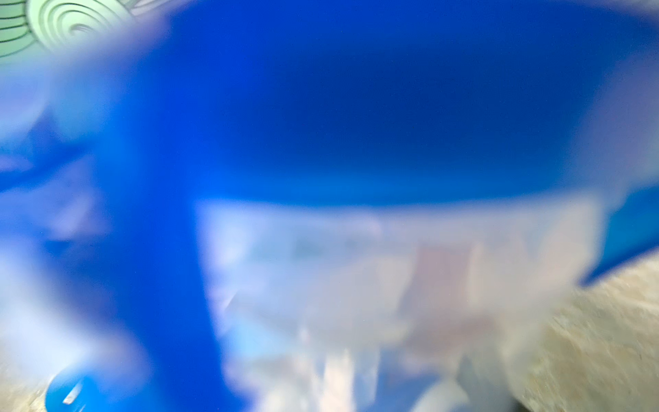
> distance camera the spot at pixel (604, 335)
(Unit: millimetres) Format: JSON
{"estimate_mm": 156}
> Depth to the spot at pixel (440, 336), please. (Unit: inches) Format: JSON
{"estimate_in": 6.2}
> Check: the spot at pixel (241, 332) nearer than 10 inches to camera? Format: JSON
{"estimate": true}
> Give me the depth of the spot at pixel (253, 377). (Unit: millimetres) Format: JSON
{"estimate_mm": 143}
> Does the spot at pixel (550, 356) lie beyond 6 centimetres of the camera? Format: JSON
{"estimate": true}
